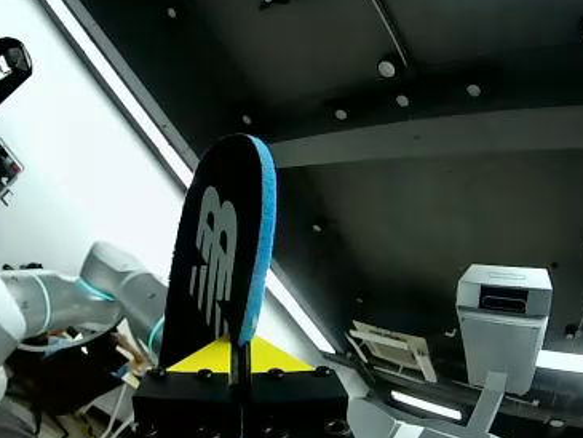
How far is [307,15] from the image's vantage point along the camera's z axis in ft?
6.985

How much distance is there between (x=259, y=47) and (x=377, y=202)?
174.2 cm

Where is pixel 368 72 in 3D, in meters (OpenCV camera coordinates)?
(0.572, -1.027, 2.212)

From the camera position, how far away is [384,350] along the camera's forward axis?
361.8 cm

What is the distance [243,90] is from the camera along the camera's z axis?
3042mm

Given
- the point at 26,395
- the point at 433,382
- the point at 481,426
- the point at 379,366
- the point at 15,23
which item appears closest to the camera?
the point at 481,426

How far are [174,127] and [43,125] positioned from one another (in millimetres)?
1234

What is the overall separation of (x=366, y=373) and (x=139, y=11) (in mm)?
5228

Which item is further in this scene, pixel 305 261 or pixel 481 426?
pixel 305 261

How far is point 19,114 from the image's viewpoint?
2.097 meters

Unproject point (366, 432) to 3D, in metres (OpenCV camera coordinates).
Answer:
(0.151, 0.389, 0.523)

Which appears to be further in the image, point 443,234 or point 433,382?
point 433,382

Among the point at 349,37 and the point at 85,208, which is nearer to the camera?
the point at 349,37

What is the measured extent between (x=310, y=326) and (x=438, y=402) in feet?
6.783

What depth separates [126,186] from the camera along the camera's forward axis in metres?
2.893

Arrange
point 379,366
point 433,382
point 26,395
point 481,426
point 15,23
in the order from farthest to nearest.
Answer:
point 379,366 > point 433,382 > point 15,23 > point 26,395 > point 481,426

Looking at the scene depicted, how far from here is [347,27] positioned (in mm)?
2041

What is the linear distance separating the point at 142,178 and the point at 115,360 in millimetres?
1848

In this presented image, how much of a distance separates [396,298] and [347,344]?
120.2 centimetres

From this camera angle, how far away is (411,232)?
3060 mm

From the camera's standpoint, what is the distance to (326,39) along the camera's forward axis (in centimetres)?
219.8

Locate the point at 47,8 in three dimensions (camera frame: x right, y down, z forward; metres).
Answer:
(-2.263, -2.031, 2.121)

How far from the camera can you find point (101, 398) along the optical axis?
2751 millimetres
